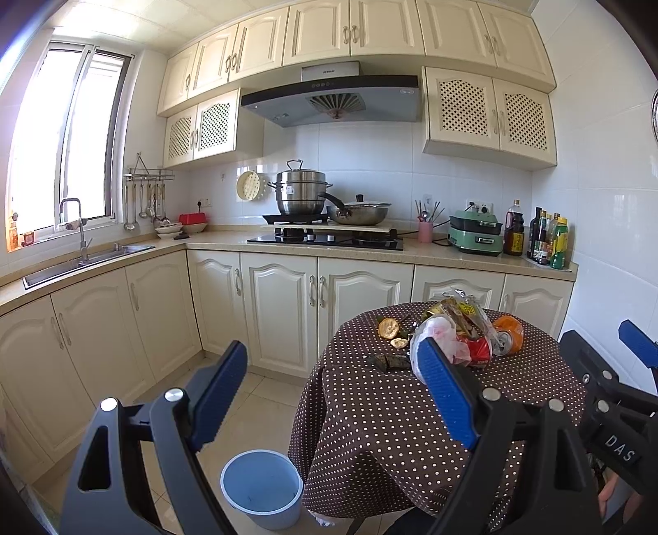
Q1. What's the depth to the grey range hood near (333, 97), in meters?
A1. Approximately 1.093 m.

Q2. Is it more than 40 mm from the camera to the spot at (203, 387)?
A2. Yes.

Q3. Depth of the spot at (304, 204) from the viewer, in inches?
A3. Approximately 51.5 in.

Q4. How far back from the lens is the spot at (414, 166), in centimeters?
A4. Approximately 137.6 cm.

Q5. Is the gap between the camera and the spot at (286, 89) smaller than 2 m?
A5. Yes.

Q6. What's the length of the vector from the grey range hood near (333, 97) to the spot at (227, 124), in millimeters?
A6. Approximately 713 mm.

